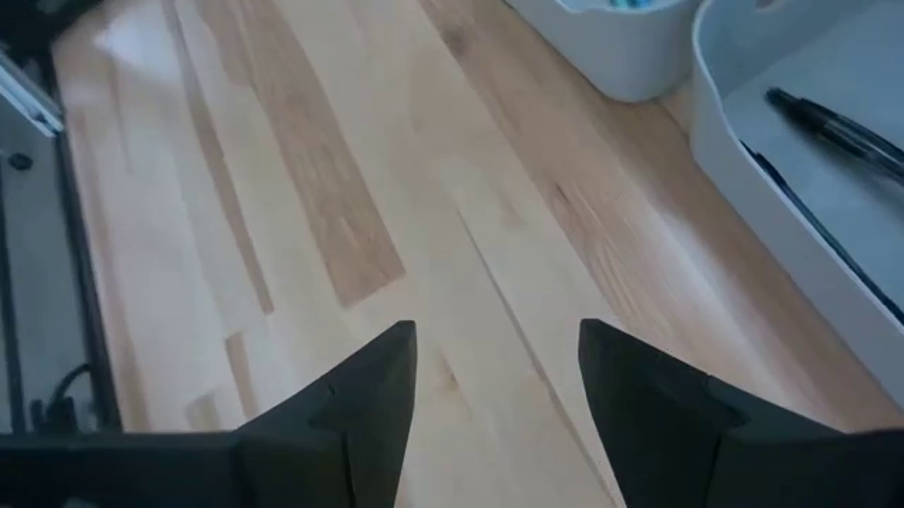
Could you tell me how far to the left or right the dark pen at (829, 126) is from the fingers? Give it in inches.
right 6.1 inches
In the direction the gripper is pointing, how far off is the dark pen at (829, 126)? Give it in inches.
4.4 inches
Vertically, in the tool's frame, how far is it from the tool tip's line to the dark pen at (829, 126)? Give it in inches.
up 1.6 inches
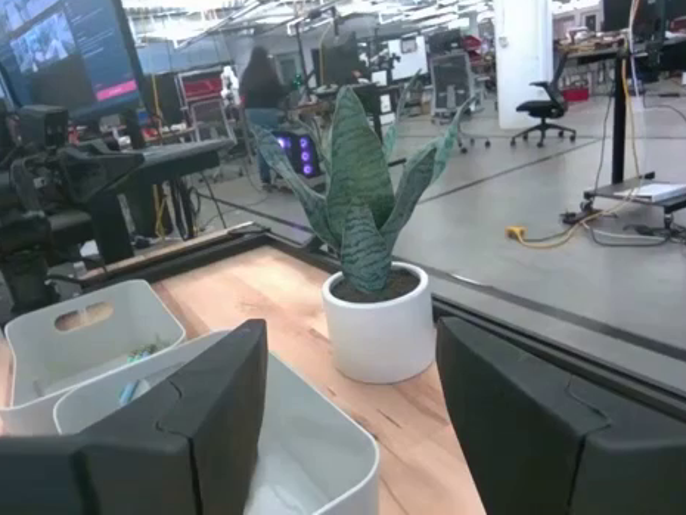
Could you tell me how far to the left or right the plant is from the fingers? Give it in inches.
right 1.1 inches
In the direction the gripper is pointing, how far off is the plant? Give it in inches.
10.1 inches
